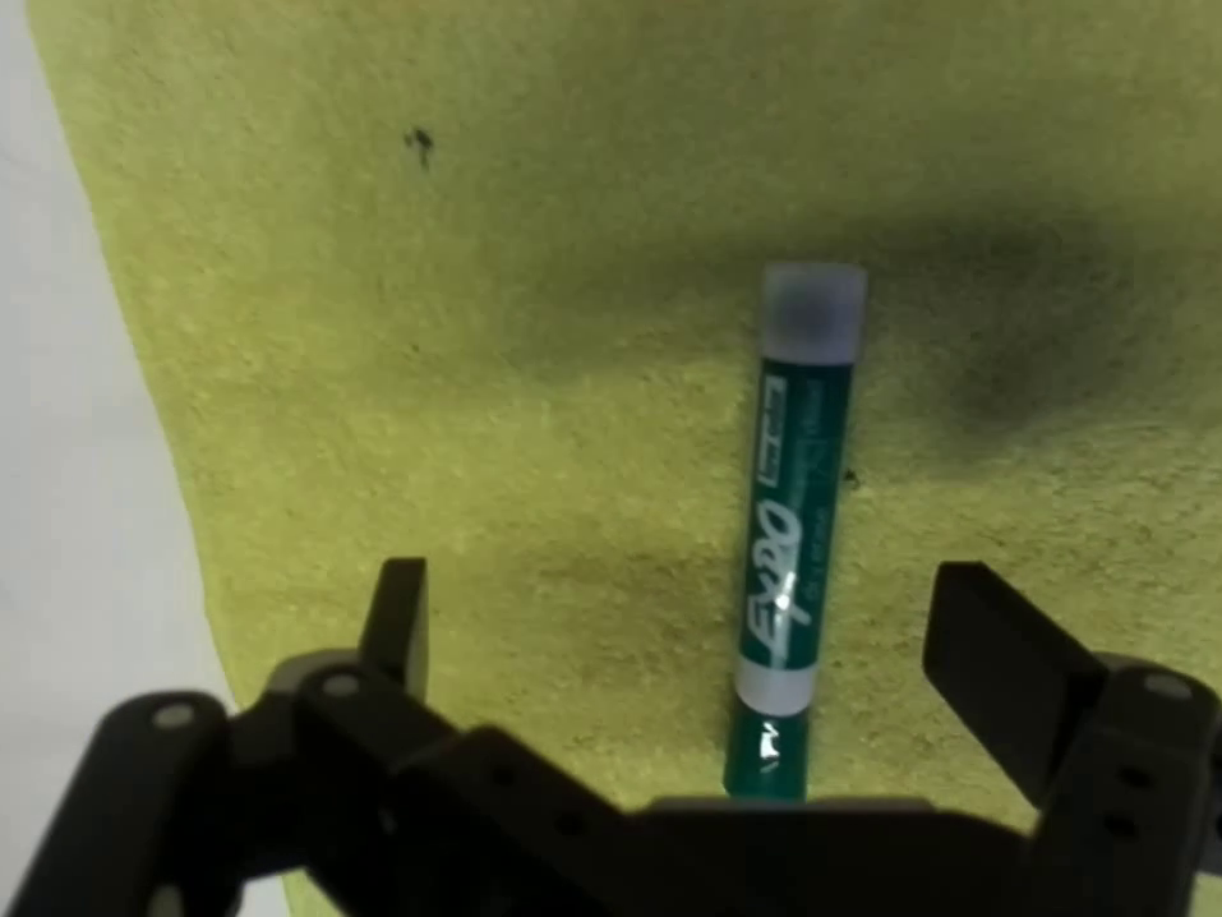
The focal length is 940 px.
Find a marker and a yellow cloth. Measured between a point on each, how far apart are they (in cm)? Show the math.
Marker: at (815, 293), depth ~ 18.0 cm
Yellow cloth: at (441, 331), depth ~ 20.2 cm
Offset in the image plane ~ 7.3 cm
Depth offset = 20.2 - 18.0 = 2.2 cm
Straight-line distance = sqrt(offset in the image plane**2 + depth offset**2) = sqrt(7.3**2 + 2.2**2) = 7.6 cm
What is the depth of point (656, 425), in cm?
20.0
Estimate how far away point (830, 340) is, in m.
0.180
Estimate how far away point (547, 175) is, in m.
0.188
